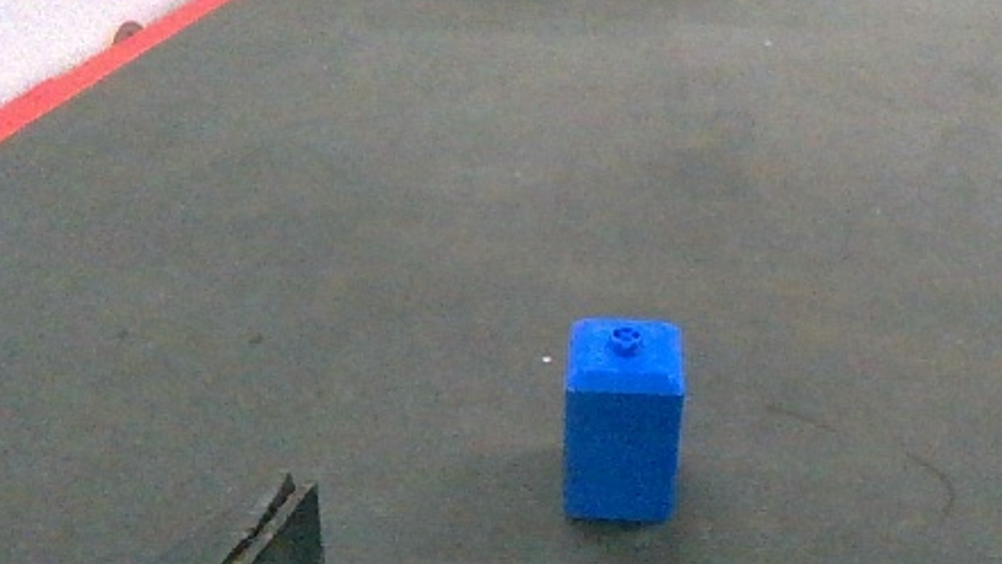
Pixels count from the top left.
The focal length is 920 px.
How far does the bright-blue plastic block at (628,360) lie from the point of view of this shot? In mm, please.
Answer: 354 millimeters
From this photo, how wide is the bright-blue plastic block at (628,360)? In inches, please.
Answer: 1.7 inches
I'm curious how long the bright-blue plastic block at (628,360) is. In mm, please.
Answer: 83 millimeters
